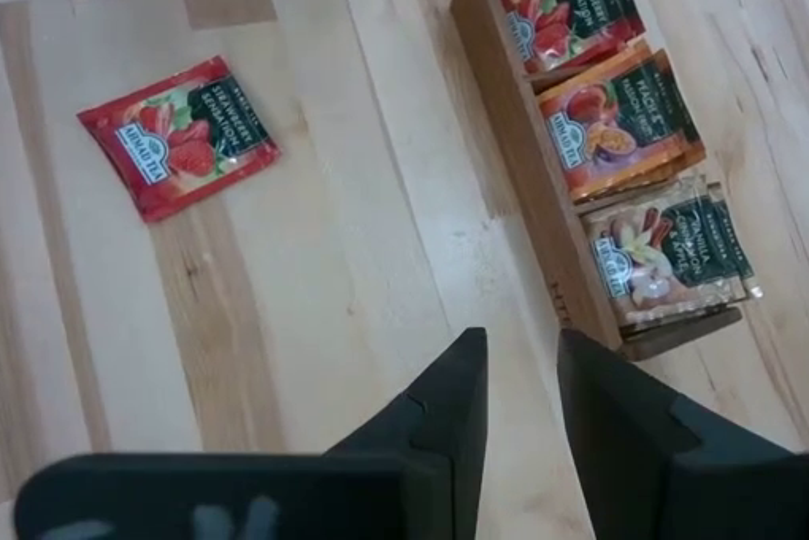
The physical width of the red strawberry tea sachet at (181, 135) comes out to 7.2 cm.
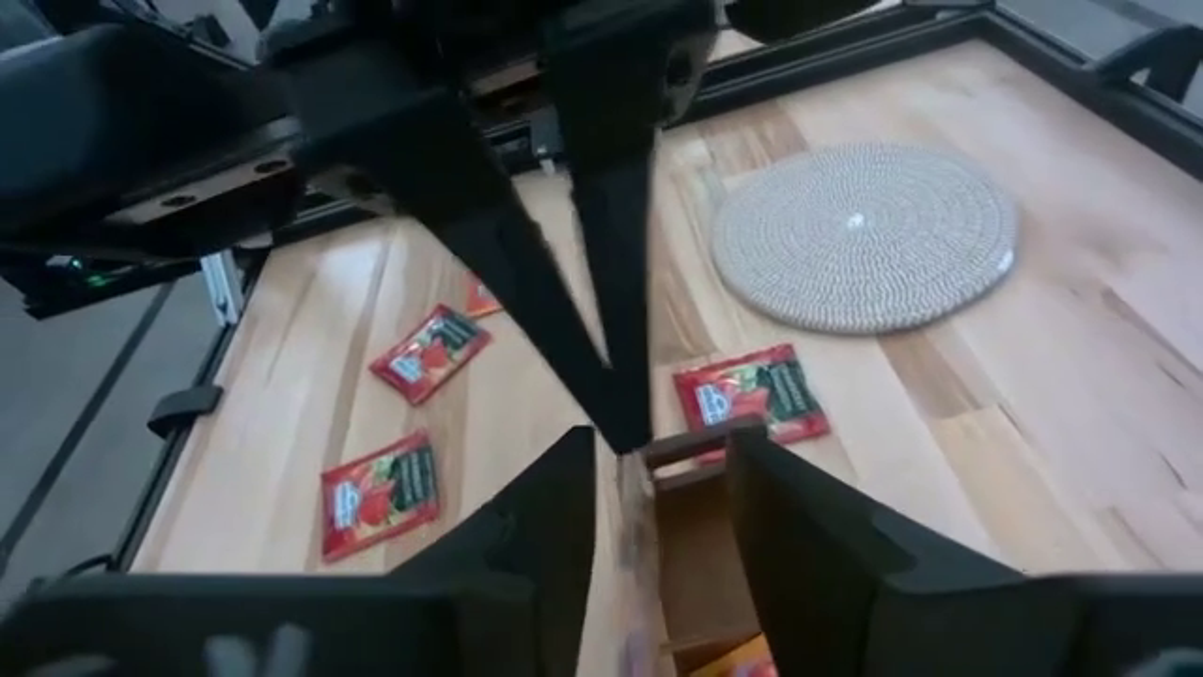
The physical width of the red sachet at (448, 337) comes out to 7.2 cm.
